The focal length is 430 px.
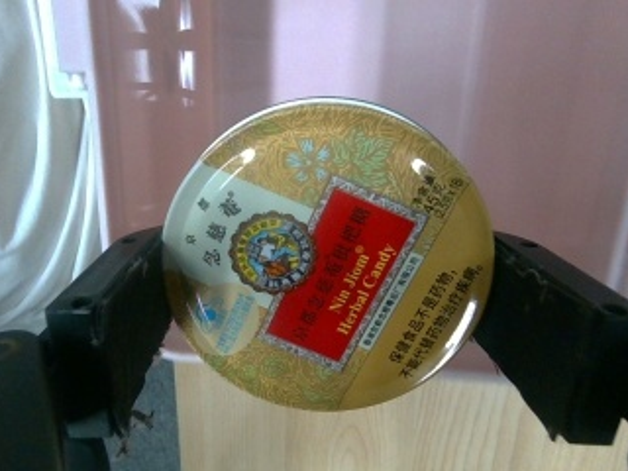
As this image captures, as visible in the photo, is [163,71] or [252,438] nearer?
[163,71]

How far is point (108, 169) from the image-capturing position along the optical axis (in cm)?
23.9

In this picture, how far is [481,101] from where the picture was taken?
0.781ft

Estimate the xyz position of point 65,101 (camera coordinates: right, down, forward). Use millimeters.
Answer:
(-145, -79, 237)

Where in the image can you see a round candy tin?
[328,254]

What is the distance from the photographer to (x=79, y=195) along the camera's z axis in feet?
0.836

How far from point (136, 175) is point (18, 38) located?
9.7 cm

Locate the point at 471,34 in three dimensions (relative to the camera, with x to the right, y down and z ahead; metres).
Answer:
(0.082, -0.105, 0.228)

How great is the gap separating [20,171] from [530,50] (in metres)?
0.289

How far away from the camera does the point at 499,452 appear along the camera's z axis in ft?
1.020

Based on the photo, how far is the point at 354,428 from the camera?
308 millimetres

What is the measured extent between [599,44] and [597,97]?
0.085 feet

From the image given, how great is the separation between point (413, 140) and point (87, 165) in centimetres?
23.4

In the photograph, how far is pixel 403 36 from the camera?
0.751ft

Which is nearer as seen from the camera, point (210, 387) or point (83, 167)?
point (83, 167)

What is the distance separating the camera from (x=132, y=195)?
0.252m

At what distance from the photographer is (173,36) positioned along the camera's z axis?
0.749 feet
